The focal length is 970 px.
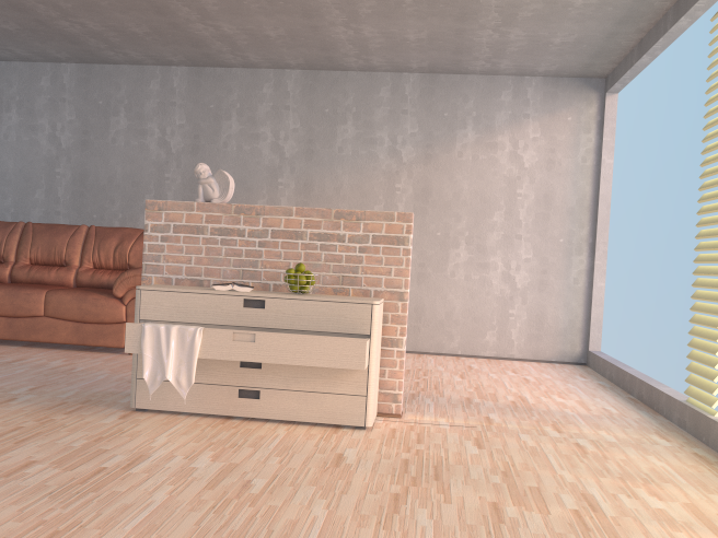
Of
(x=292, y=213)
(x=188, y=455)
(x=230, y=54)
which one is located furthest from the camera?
(x=230, y=54)

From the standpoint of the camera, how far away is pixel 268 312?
458 cm

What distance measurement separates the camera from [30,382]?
5.39 m

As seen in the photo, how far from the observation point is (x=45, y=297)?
7109 mm

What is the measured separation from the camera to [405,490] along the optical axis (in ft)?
11.2

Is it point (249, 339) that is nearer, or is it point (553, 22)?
point (249, 339)

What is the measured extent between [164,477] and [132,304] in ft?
12.7

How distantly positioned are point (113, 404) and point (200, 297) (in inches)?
30.1

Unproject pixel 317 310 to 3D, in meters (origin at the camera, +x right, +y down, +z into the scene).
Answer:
(-0.19, 0.19, 4.57)

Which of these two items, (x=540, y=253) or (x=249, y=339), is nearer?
(x=249, y=339)

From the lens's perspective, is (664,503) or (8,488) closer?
(8,488)

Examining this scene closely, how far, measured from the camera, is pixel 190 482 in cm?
330

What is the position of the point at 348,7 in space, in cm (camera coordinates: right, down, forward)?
(-7, -174, 648)

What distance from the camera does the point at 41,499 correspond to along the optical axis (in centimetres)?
294

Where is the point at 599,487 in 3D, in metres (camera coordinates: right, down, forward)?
(0.90, 0.82, 3.69)

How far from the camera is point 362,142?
866 cm

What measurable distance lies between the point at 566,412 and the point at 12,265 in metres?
4.68

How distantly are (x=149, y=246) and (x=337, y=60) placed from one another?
144 inches

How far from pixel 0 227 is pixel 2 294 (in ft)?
3.42

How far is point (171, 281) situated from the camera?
5.08 metres

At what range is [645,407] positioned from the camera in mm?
6041

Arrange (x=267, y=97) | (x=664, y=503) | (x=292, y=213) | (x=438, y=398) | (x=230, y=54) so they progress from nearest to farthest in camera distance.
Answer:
(x=664, y=503) < (x=292, y=213) < (x=438, y=398) < (x=230, y=54) < (x=267, y=97)

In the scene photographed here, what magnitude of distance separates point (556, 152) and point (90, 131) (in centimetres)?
420
